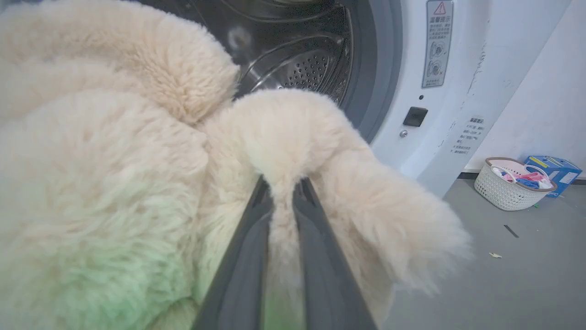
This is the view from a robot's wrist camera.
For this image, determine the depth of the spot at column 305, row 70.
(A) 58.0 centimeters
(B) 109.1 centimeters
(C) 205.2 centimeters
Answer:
(A) 58.0 centimeters
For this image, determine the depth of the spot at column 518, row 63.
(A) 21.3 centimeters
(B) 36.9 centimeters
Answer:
(A) 21.3 centimeters
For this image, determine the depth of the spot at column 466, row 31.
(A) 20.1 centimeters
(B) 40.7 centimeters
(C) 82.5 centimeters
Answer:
(A) 20.1 centimeters
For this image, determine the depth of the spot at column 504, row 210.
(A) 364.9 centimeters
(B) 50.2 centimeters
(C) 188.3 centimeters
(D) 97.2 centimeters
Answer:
(D) 97.2 centimeters
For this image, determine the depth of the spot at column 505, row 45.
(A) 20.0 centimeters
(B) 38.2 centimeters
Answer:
(A) 20.0 centimeters
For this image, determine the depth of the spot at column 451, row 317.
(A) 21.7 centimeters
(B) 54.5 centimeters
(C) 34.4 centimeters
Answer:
(B) 54.5 centimeters
